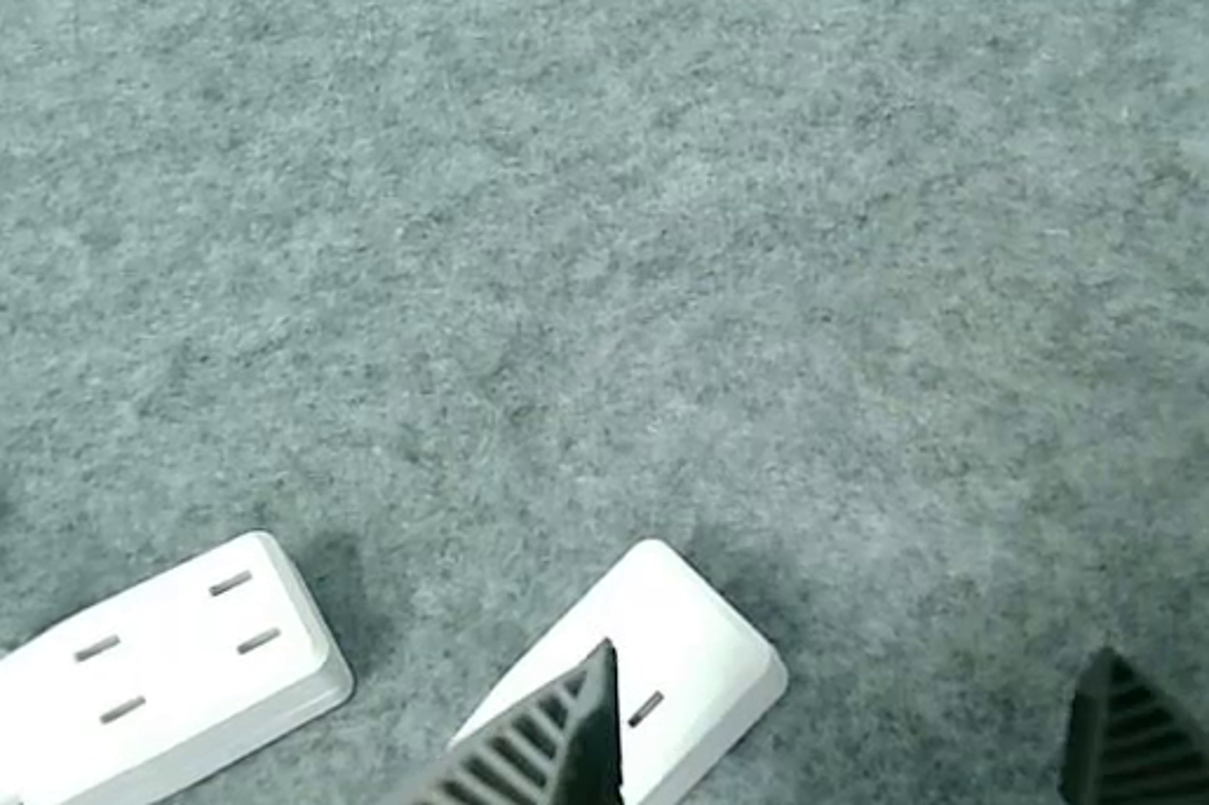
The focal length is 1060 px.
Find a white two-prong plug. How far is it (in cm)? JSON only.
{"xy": [181, 674], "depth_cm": 17.1}
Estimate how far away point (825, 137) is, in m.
0.223
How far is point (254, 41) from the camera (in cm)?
26.3
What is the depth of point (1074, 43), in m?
0.224
